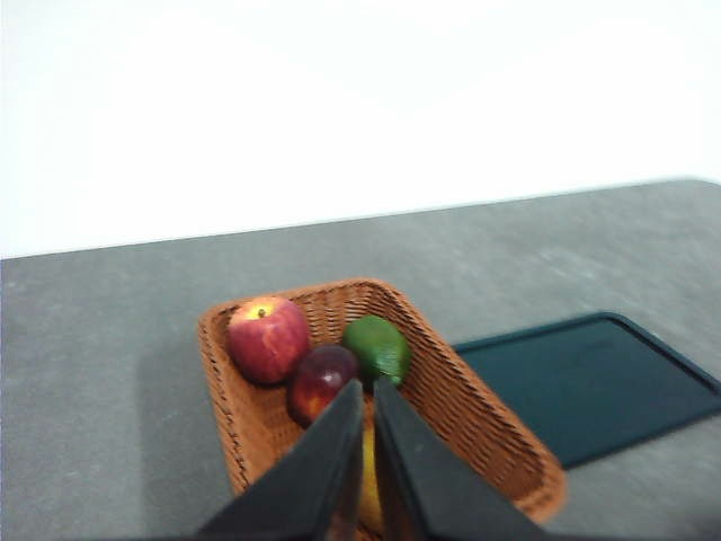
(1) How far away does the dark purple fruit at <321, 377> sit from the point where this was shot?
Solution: 39.7 centimeters
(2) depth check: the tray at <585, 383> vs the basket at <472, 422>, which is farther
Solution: the tray
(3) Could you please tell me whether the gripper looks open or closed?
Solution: The gripper looks nearly closed, with only a narrow gap between its fingers.
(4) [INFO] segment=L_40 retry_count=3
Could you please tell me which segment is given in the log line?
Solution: The segment given in the log line is L_40.
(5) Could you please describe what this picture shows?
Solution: A robot's dark gripper is over a brown basket holding several fruit-like items, with a dark flat tray beside it on a grey surface.
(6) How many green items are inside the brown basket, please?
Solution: Just one
